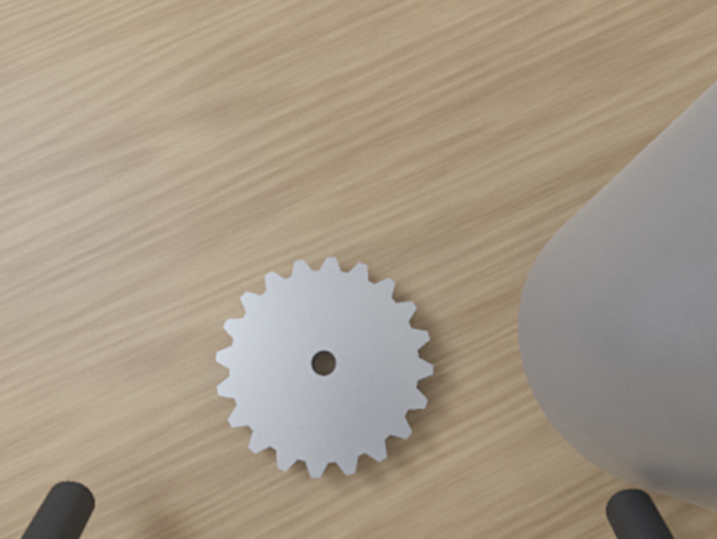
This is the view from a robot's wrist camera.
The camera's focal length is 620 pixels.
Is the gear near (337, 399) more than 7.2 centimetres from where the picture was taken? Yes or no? Yes.
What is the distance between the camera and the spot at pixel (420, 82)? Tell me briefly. Estimated at 15.3 centimetres.
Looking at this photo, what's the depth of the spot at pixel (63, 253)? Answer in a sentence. It's roughly 14.6 centimetres from the lens.
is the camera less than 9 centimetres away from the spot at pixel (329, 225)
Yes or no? No.
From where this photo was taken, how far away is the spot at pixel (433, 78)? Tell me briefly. Depth: 15.3 centimetres.
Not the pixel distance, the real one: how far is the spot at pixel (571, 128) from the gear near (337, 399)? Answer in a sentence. My estimate is 8.5 centimetres.
